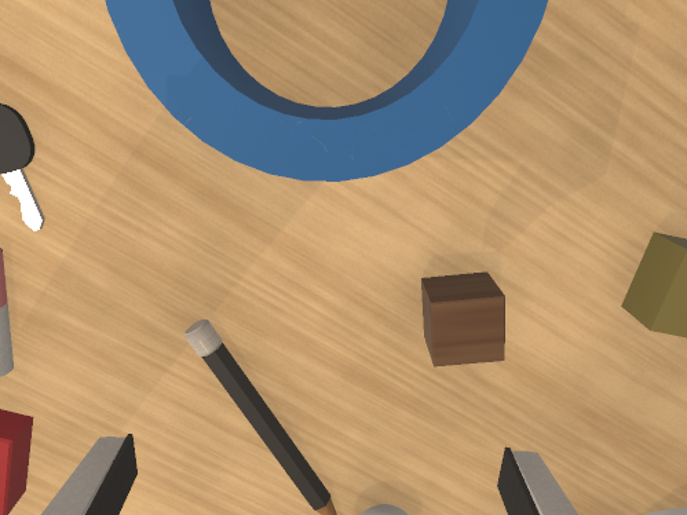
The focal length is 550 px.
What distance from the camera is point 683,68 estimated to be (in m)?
0.186

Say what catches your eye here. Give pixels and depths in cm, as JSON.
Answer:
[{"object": "block", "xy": [463, 318], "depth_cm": 18.7}, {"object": "pencil", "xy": [260, 417], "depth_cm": 21.6}, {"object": "key", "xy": [3, 152], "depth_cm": 18.8}]

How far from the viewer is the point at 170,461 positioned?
23.4 cm

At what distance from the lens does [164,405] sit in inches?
8.86

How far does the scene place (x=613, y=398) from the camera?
226mm

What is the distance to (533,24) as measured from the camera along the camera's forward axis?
0.447ft

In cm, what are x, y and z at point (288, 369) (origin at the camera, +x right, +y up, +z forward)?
(-2.2, -4.6, 22.0)

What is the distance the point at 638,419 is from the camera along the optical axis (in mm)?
229

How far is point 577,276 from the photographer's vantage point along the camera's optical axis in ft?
0.684

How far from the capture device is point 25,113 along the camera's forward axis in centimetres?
18.7

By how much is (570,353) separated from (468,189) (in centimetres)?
7.9

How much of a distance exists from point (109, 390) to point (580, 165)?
0.200m

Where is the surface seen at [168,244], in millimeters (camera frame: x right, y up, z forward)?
(-65, 5, 203)
